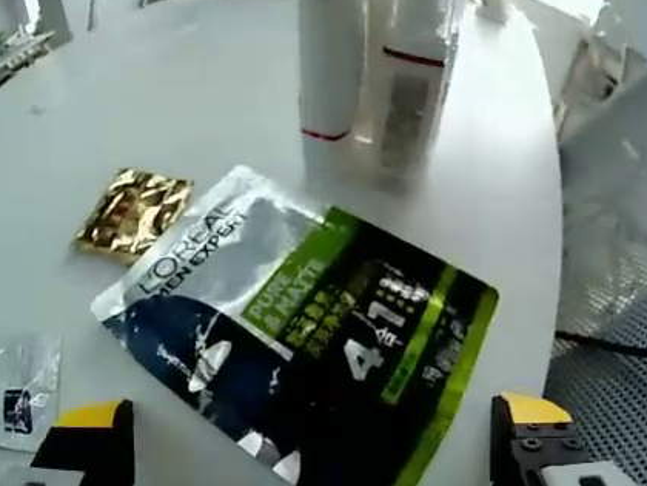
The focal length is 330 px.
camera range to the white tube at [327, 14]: 110 millimeters
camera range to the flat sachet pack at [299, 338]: 127 millimeters
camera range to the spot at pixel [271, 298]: 137 millimeters
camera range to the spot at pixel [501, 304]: 141 millimeters
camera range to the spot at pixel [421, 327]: 132 millimeters
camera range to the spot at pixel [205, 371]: 117 millimeters
